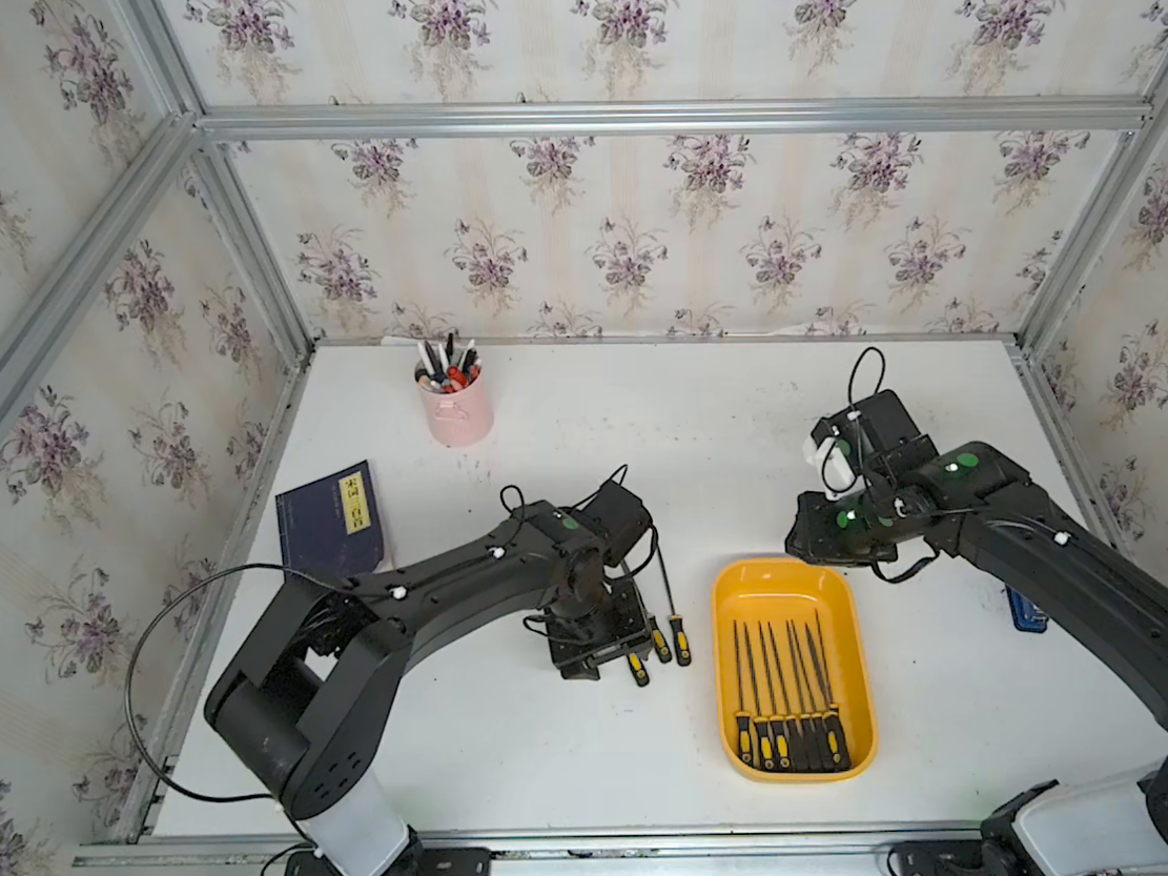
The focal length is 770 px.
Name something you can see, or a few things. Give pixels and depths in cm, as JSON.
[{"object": "pens in cup", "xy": [444, 369], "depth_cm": 106.1}, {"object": "pink pen cup", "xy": [463, 416], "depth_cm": 103.8}]
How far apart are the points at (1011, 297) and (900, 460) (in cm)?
72.9
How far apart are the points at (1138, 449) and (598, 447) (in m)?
0.74
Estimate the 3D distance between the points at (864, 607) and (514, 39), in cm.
80.4
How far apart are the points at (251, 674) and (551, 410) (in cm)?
70.1
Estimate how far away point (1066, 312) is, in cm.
119.8
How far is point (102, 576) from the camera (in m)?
0.82
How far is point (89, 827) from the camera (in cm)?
79.8
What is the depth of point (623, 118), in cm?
97.1
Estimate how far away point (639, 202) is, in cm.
108.1
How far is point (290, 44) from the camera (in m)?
0.91
